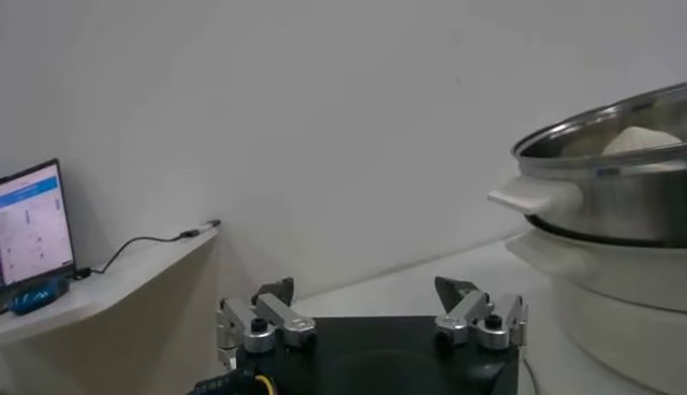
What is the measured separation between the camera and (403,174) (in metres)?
0.69

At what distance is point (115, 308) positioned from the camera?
809 millimetres

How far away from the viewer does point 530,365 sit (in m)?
0.38

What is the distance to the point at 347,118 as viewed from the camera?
677 mm

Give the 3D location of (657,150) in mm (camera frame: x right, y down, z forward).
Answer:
(204, -33, 229)

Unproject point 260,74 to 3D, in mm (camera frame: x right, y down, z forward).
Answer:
(-166, -241, 672)

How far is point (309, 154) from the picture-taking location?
0.70 meters

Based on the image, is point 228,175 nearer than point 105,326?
Yes

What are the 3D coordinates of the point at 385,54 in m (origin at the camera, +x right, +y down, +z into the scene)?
(0.072, -0.269, 0.647)

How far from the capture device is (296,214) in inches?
28.56

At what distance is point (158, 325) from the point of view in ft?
2.66

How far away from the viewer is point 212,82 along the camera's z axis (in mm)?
683

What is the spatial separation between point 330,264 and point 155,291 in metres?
0.41

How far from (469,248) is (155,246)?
0.63 metres

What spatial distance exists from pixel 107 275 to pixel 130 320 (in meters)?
0.30

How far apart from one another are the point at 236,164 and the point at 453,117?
1.427 feet

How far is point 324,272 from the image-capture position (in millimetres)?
748

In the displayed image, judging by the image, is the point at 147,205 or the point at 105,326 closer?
the point at 147,205

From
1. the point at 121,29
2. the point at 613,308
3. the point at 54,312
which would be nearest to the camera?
the point at 613,308

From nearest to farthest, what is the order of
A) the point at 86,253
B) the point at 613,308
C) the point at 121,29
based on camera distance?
the point at 613,308 < the point at 121,29 < the point at 86,253

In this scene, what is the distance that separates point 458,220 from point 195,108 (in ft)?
1.86

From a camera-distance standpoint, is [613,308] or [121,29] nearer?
[613,308]

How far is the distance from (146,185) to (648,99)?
33.77 inches
